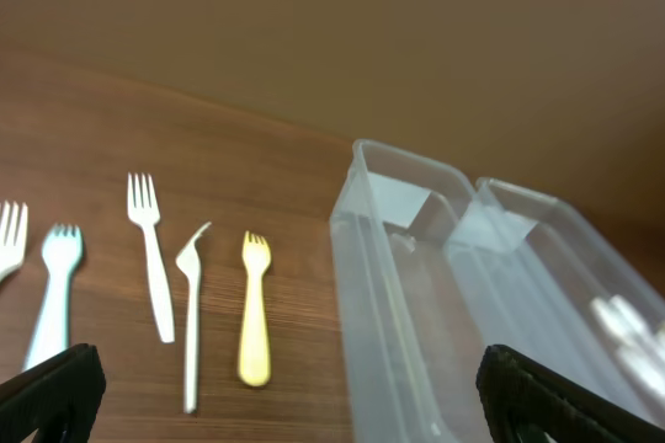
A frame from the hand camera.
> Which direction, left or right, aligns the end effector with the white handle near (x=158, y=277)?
left
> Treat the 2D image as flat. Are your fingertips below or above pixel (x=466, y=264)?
below
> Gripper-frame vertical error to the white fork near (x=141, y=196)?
down: 7.5 cm
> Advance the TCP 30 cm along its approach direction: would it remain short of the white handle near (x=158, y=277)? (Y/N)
N
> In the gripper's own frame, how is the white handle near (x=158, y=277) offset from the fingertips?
left: 10.7 cm; down: 10.7 cm; forward: 19.5 cm
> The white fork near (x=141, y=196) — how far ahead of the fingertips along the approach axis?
about 28.8 cm
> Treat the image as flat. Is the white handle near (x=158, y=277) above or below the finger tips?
above
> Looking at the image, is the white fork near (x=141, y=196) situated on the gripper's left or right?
left
